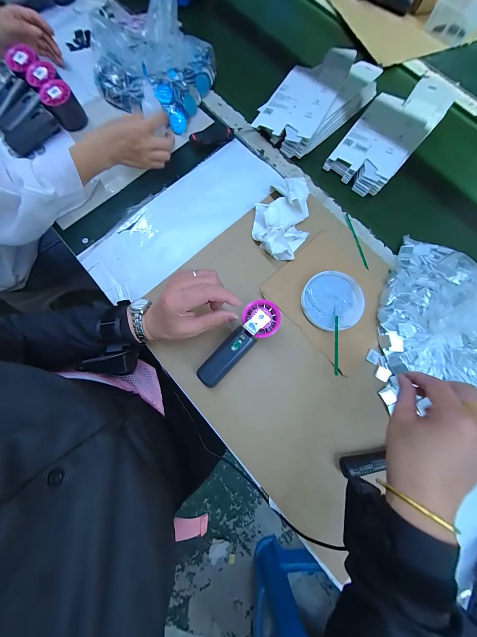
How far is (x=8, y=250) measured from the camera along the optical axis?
494 mm

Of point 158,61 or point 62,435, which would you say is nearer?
point 62,435

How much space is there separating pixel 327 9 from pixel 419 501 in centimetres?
111.2

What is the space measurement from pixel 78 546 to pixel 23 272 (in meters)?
0.652

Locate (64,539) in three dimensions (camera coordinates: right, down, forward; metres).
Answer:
(-0.118, 0.149, 0.152)

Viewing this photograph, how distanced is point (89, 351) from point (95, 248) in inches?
7.98

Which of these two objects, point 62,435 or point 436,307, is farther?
point 436,307

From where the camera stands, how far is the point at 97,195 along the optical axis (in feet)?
1.406

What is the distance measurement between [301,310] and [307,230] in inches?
5.99

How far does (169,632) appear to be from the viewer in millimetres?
846

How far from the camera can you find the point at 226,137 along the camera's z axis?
1.496 feet

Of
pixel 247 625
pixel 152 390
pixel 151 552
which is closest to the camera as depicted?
pixel 151 552

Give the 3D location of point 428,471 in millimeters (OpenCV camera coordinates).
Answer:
(173, 139, 204)

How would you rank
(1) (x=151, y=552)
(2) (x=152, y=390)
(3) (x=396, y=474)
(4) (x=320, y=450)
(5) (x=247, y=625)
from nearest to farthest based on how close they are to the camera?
(1) (x=151, y=552) → (3) (x=396, y=474) → (4) (x=320, y=450) → (2) (x=152, y=390) → (5) (x=247, y=625)

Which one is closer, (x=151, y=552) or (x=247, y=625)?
(x=151, y=552)

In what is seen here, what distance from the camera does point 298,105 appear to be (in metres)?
0.459

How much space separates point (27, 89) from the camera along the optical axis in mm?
433

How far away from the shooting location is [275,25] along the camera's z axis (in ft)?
2.328

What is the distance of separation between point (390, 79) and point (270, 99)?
30.6 centimetres

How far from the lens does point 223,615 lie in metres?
0.871

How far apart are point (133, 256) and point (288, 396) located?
1.207ft

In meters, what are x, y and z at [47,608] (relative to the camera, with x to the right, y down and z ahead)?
(-0.109, 0.166, 0.128)

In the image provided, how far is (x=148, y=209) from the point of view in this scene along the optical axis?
1.414 feet
